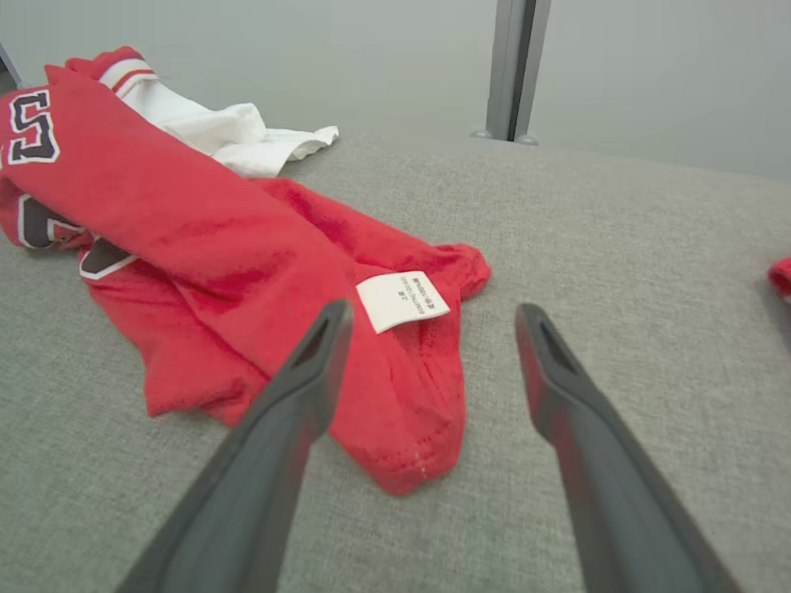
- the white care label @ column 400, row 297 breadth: 0.030 meters
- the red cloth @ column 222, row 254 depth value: 0.164 meters
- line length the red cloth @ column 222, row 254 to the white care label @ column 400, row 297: 0.072 meters
